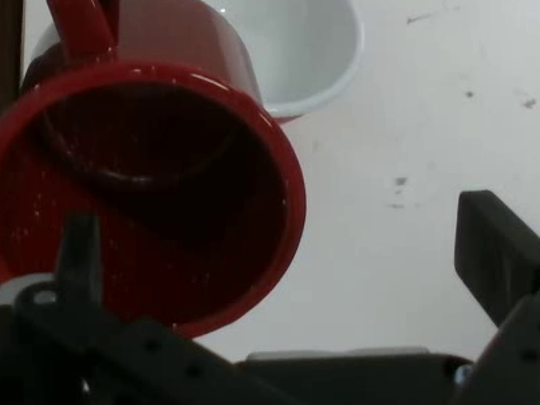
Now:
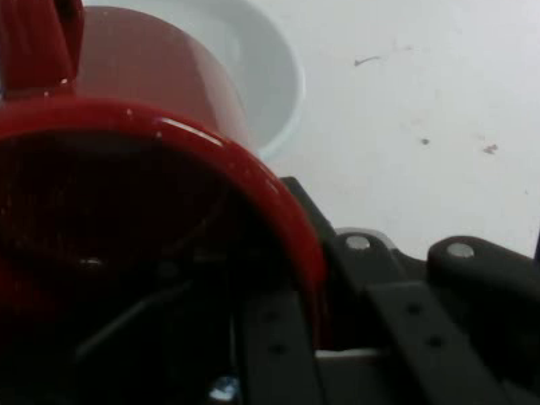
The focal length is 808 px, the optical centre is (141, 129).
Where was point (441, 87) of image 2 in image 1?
[487, 46]
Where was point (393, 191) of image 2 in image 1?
[438, 138]
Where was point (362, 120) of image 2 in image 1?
[412, 73]
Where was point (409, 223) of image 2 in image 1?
[451, 167]
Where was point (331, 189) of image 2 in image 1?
[382, 134]
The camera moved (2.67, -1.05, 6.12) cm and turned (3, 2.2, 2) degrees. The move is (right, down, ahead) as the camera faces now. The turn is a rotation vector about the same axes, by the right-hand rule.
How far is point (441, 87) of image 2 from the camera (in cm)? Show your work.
In image 1: (487, 46)
Lens distortion: small
With the camera's turn undone = (487, 46) rotated by (-3, -2.2, -2) degrees = (447, 78)
Shift in y = 78 − 87 = -9 px, too small to triangulate
Depth by eye ≈ 58.3 cm
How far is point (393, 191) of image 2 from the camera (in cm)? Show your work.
In image 1: (438, 138)
Lens distortion: small
With the camera's turn undone = (438, 138) rotated by (-3, -2.2, -2) degrees = (405, 170)
Shift in y = 170 − 191 = -21 px
Pixels from centre = 170 − 129 = 41 px
Depth = (focal length × move down − pixels from centre × move ahead) / shift = (808 × (-1.05) − 41 × 6.12) / (-21) = (-848.4 − 250.92) / (-21) = -1099.32 / (-21) = 52.3 cm
